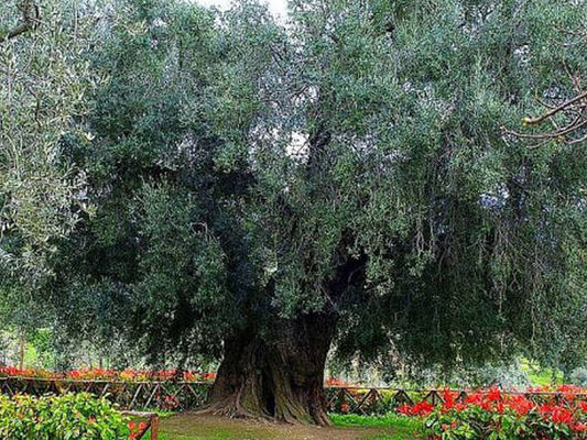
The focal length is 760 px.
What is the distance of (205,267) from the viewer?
8.88 meters

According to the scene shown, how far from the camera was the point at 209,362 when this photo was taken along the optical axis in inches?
484

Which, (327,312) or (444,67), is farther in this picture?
(327,312)

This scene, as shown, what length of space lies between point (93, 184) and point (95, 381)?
6.70 m

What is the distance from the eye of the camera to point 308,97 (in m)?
8.64

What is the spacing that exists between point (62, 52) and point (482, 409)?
4568mm

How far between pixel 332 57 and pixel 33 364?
45.3 feet

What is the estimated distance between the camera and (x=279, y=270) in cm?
883

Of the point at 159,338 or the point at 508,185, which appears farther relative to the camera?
the point at 159,338

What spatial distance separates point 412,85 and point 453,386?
8.34 m

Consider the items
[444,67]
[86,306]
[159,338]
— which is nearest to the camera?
[444,67]

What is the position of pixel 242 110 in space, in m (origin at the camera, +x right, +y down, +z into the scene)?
(-0.55, -1.20, 8.36)

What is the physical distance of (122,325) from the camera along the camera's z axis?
10.4m

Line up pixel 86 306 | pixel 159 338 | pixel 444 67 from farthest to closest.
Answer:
1. pixel 159 338
2. pixel 86 306
3. pixel 444 67

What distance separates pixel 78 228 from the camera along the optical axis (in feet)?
32.3

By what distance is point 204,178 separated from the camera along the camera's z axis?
9790mm

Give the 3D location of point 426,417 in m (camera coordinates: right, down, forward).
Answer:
(1.18, 1.75, 6.72)

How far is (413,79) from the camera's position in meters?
8.28

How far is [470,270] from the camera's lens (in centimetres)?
961

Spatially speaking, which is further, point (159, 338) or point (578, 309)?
point (159, 338)

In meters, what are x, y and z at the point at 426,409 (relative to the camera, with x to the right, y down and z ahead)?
(1.24, 1.77, 7.06)

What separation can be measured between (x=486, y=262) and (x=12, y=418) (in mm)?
5794

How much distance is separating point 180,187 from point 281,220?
144 centimetres
